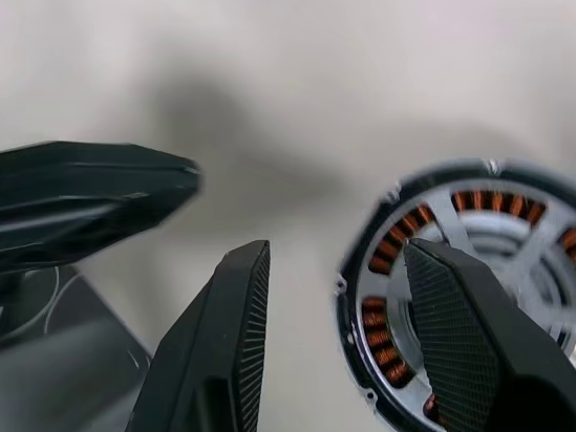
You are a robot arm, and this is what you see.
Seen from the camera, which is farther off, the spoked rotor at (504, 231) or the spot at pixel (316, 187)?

The spot at pixel (316, 187) sits farther back.

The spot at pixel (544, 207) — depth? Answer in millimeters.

Approximately 112 mm.

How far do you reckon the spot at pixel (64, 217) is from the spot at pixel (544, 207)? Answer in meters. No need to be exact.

Roughly 0.12 m in a straight line.

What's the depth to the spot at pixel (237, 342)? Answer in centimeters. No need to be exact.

That's 6 cm.

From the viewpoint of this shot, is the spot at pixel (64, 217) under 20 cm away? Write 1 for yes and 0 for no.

1

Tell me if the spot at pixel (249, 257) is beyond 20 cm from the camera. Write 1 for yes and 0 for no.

0

